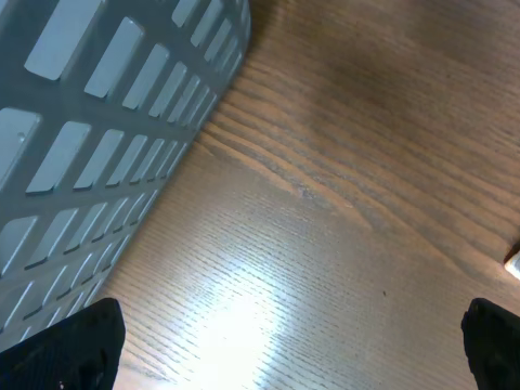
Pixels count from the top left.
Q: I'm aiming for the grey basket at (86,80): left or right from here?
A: Left
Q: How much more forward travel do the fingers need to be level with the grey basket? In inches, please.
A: 1.4 inches
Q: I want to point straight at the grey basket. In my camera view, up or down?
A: Up
